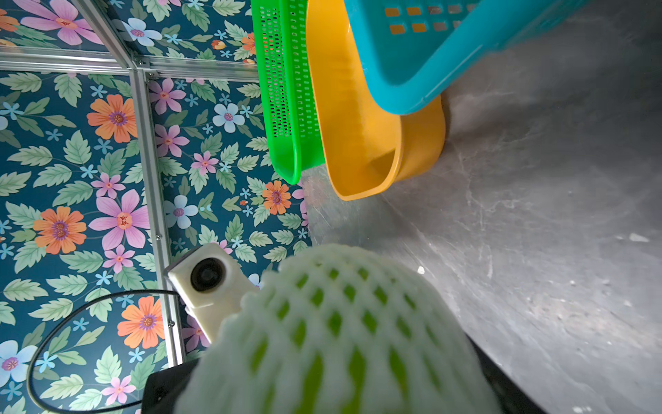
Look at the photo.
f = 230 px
### From the camera's point of view, is the point at (x=66, y=138) or the point at (x=413, y=147) farther away?
point at (x=66, y=138)

### The point at (x=111, y=144) is how far from the camera? Give it in cm. Digits only.
60.5

### Is the point at (x=147, y=205) nearer to the camera than the point at (x=488, y=79), or the other way round?
point at (x=488, y=79)

### Give me the range from the camera to the point at (x=354, y=129). Give it in cm. Digits only.
32.6

### How far into the scene is the point at (x=174, y=56), counting from the camera? Give it in cm. Digits only.
65.2

### The point at (x=488, y=79) is how far from the point at (x=354, y=129)? Give it in cm. Digits only.
17.8

